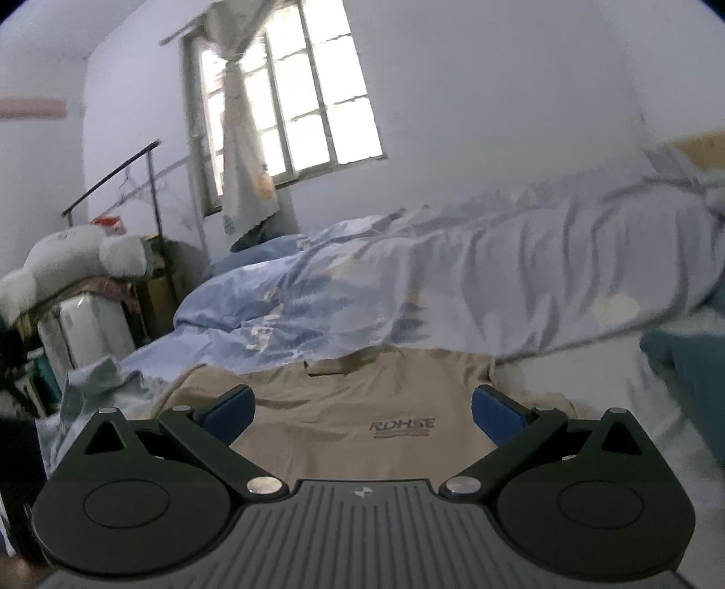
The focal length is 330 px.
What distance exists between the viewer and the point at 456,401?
0.43m

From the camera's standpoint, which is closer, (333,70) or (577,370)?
(577,370)

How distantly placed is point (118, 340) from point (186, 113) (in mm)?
1174

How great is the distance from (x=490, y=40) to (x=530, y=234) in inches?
36.33

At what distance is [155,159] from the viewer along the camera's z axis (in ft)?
4.86

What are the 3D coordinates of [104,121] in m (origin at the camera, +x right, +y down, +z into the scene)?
(-1.722, -1.240, 1.511)

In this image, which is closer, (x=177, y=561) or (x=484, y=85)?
(x=177, y=561)

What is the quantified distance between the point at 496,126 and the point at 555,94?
0.998 feet

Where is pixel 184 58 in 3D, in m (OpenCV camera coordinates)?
(-0.986, -1.373, 1.300)

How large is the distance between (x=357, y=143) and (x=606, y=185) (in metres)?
1.01

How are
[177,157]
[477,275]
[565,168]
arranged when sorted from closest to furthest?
[477,275]
[565,168]
[177,157]

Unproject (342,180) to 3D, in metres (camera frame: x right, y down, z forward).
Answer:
(-0.079, -0.508, 1.292)

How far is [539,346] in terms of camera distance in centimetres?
51.4

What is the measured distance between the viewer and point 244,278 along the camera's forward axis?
3.464ft

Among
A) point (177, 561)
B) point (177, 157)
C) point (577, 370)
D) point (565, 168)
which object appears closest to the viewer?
point (177, 561)

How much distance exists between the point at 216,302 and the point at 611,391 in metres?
1.08

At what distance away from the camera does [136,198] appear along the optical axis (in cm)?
157.0

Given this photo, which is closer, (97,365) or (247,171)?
(97,365)

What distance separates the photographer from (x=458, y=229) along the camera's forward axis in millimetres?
867

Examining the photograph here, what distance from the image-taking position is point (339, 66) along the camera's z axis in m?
1.28

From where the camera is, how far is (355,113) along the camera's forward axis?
1323mm

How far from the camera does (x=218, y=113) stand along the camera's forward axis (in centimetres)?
145.3

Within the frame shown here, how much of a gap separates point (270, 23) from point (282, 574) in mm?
1905
